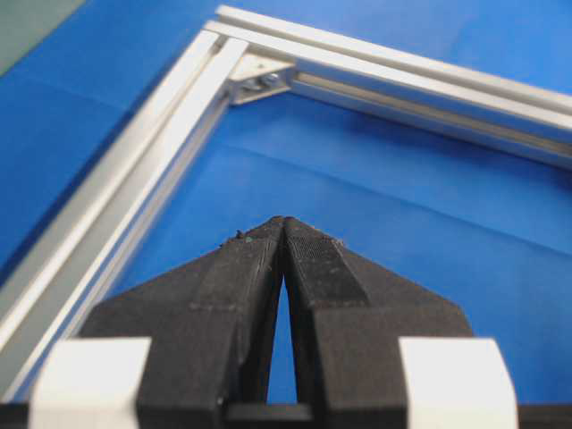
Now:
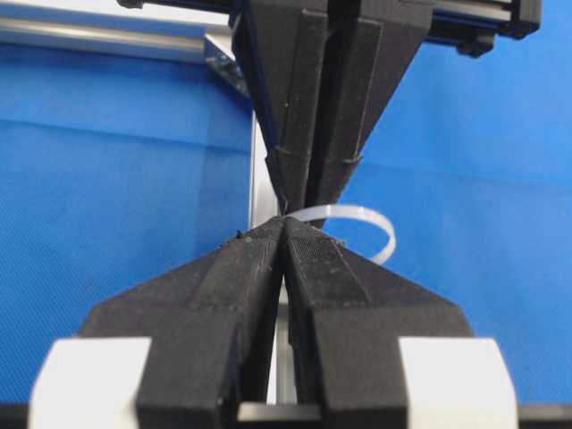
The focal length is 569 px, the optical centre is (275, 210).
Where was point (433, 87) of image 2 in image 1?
out of view
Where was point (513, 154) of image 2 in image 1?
out of view
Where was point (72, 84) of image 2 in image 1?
[462, 176]
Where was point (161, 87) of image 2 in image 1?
[546, 193]
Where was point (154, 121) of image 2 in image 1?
[542, 230]
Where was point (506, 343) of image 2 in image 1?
out of view
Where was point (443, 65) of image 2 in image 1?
out of view
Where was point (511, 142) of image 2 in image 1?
out of view
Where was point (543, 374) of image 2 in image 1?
out of view
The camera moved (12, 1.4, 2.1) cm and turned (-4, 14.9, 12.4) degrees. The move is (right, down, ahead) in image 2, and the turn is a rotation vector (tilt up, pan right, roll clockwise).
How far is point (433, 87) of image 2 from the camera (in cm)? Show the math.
In image 1: out of view, so can't triangulate
Depth ≈ 35.2 cm
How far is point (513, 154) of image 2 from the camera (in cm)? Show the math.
In image 1: out of view, so can't triangulate
Depth ≈ 33.0 cm
